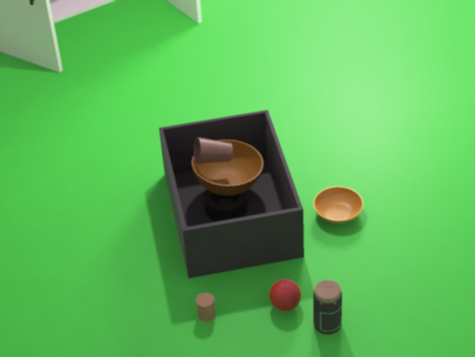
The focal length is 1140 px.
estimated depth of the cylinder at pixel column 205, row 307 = 2.73 meters
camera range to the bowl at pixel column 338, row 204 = 3.04 meters
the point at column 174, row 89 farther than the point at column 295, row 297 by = 0.71 meters
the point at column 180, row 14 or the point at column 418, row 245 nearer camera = the point at column 418, row 245
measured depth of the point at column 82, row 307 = 2.82 meters
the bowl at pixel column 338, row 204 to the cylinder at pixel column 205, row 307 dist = 0.52 meters
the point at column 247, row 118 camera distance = 3.08 meters
